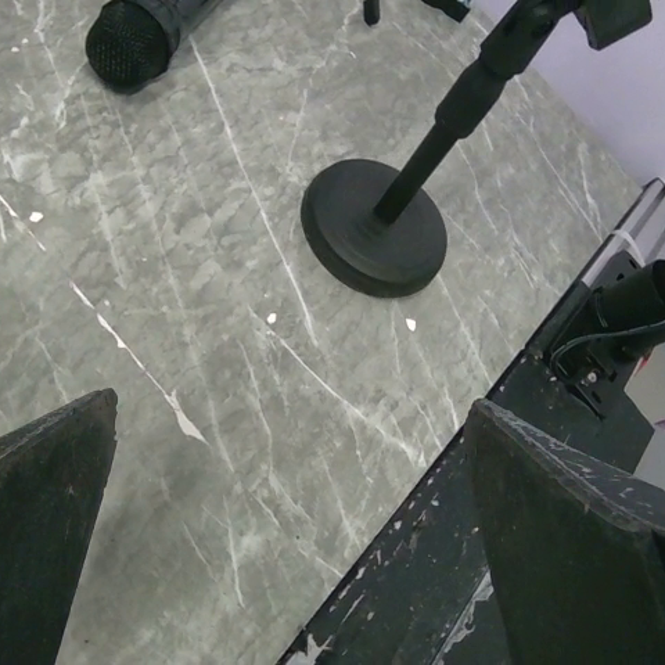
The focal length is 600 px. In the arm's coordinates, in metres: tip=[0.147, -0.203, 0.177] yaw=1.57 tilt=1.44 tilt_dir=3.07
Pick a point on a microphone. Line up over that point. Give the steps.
Microphone: pixel (140, 28)
Where the gripper would land: (134, 534)
Gap right in the picture: about -0.054 m
Gap up in the picture: about 0.276 m
Picture right, in the arm's axes = (cos(yaw), sin(yaw)) = (cos(1.57), sin(1.57)) = (0.001, 1.000)
Picture up, in the arm's axes = (-sin(yaw), cos(yaw)) = (-1.000, 0.001)
Move = gap right * picture right + gap up * picture up = -0.054 * (0.001, 1.000) + 0.276 * (-1.000, 0.001) = (-0.276, -0.054) m
Goal = tip + move = (0.147, -0.203) + (-0.276, -0.054) = (-0.129, -0.257) m
Distance to move = sqrt((-0.276)^2 + (-0.054)^2) = 0.281 m
Lined up before the move (within 0.02 m)? 0.281 >= 0.02, so no
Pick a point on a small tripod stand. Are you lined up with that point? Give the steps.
Small tripod stand: pixel (373, 227)
Where the gripper would land: (134, 534)
Gap right in the picture: about 0.125 m
Gap up in the picture: about 0.216 m
Picture right, in the arm's axes = (cos(yaw), sin(yaw)) = (cos(1.57), sin(1.57)) = (0.001, 1.000)
Picture up, in the arm's axes = (-sin(yaw), cos(yaw)) = (-1.000, 0.001)
Move = gap right * picture right + gap up * picture up = 0.125 * (0.001, 1.000) + 0.216 * (-1.000, 0.001) = (-0.216, 0.125) m
Goal = tip + move = (0.147, -0.203) + (-0.216, 0.125) = (-0.069, -0.078) m
Distance to move = sqrt((-0.216)^2 + 0.125^2) = 0.250 m
Lined up (within 0.02 m)? 0.250 >= 0.02, so no
